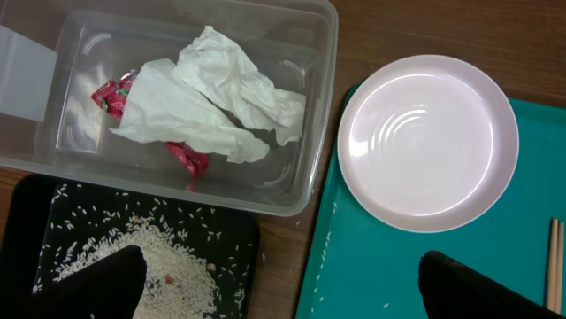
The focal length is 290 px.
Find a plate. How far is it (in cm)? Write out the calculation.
Location: (429, 132)
Edges: (338, 143), (518, 143)
Apparent span = 518 - 338 = 180 px
Physical span ≈ 18.7 cm
Depth = focal length · physical span / apparent span = 290 · 18.7 / 180 = 30.1 cm
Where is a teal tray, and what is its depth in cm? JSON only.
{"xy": [366, 286], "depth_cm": 32.1}
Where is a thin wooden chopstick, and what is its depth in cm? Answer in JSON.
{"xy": [551, 276], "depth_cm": 30.9}
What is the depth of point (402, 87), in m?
0.319
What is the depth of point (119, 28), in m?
0.346
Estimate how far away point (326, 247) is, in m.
0.326
